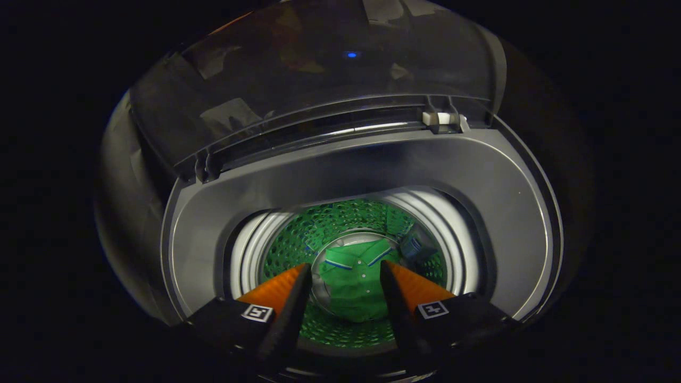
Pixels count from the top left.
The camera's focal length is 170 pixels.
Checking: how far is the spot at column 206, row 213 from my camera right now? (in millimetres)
156
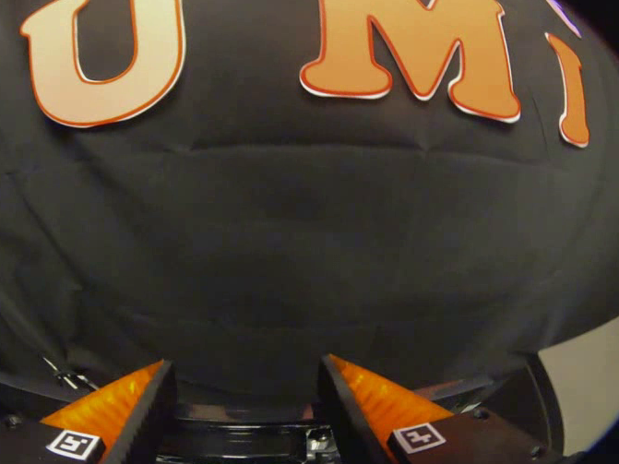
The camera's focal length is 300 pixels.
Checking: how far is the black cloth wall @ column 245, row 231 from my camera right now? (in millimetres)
437
